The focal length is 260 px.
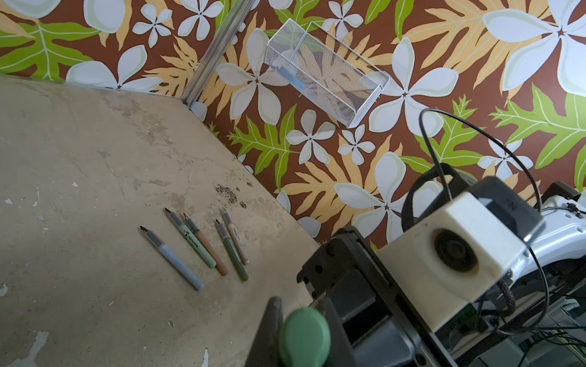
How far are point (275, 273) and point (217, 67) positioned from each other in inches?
24.15

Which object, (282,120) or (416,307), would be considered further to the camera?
(282,120)

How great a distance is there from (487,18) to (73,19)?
32.81 inches

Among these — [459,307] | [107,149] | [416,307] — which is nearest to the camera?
[459,307]

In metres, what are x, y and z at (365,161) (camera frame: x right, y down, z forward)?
(0.197, -0.058, 0.702)

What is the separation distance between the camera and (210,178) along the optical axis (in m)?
0.597

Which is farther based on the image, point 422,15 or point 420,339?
point 422,15

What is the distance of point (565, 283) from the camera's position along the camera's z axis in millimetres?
359

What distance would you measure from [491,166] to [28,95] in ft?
3.008

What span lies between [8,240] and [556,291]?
0.681 metres

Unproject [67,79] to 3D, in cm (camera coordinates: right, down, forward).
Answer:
(-45.6, -19.9, 53.0)

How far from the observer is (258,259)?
519mm

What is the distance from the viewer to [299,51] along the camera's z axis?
705mm

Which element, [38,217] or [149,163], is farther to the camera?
[149,163]

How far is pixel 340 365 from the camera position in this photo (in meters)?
0.067

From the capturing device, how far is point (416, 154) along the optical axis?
2.147ft

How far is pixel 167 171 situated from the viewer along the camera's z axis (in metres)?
0.519

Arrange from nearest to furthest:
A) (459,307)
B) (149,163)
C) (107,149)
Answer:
(459,307) < (107,149) < (149,163)

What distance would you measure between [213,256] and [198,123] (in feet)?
1.425

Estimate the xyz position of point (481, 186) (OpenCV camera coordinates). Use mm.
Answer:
(88, 1, 120)

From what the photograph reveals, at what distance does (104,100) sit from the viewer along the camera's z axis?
539mm

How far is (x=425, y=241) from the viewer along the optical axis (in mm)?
123

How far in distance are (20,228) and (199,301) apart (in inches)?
8.48
